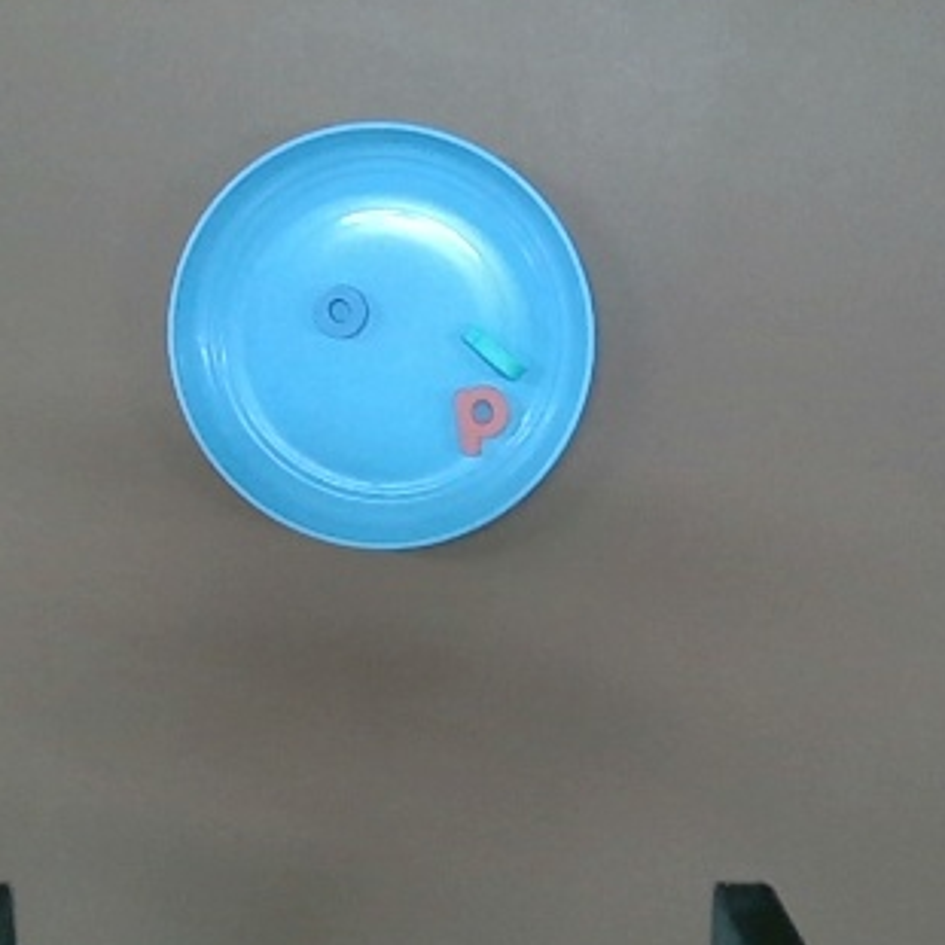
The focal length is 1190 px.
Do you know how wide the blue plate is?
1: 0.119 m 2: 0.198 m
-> 2
